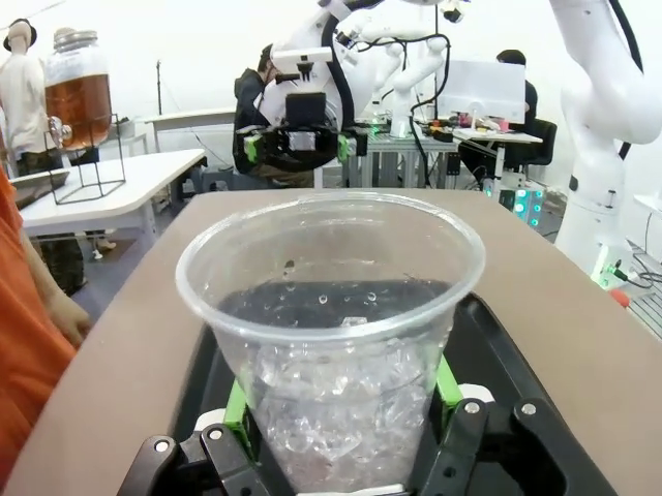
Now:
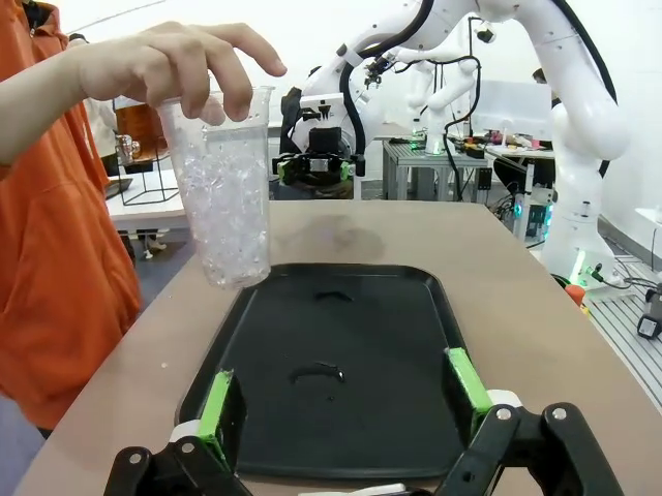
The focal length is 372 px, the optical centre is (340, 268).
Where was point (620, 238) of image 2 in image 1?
hidden
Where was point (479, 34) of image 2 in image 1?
[445, 14]
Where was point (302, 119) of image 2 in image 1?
[274, 82]
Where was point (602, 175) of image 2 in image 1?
[623, 158]
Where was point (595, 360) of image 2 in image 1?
out of view
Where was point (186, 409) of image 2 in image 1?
out of view
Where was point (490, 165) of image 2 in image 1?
[457, 149]
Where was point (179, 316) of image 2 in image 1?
[112, 377]
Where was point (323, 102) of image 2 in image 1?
[304, 58]
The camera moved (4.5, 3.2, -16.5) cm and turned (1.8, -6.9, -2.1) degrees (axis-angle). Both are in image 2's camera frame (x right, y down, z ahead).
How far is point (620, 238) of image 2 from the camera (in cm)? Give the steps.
Match in image 1: hidden, so can't triangulate
Depth by eye ≈ 276.5 cm
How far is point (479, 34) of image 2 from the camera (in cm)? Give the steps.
Match in image 1: (445, 14)
Lens distortion: too large to triangulate
Depth by eye ≈ 236.1 cm
